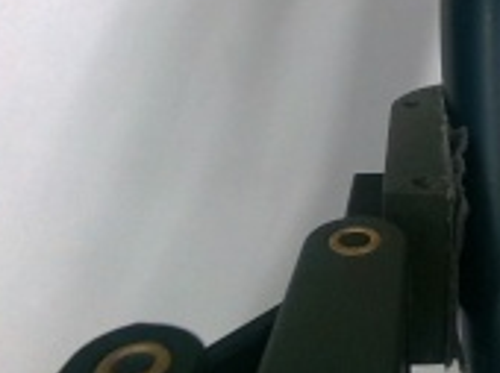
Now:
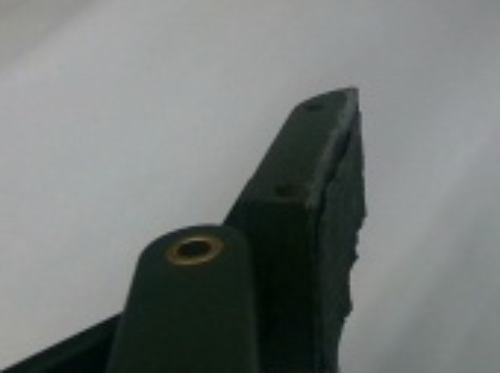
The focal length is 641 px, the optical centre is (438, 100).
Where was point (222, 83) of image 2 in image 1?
[81, 180]
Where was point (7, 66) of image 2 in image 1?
out of view
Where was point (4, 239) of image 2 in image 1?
out of view
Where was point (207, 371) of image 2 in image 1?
on the gripper
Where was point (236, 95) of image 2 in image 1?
[100, 188]
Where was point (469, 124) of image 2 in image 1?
[341, 143]
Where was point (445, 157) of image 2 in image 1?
[326, 187]
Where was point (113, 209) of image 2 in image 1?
[22, 351]
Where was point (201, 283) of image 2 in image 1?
on the gripper
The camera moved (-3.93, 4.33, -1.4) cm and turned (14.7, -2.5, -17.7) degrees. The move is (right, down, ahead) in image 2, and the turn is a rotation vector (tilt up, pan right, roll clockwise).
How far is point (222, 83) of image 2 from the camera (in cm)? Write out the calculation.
Same point in image 1: (81, 180)
Lens distortion: small
With the camera's turn undone = (81, 180) rotated by (-14.7, 2.5, 17.7) degrees = (69, 235)
Parallax in x = 69 - 222 = -153 px
Pixels from centre = 69 - 438 = -369 px
Depth = (focal length × move right - pixels from centre × move ahead) / parallax = (641 × (-3.93) - (-369) × (-1.4)) / (-153) = (-2519.13 - 516.6) / (-153) = -3035.73 / (-153) = 19.8 cm
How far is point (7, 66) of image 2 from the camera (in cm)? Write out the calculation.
Same point in image 1: out of view, so can't triangulate
Depth by eye ≈ 19.4 cm
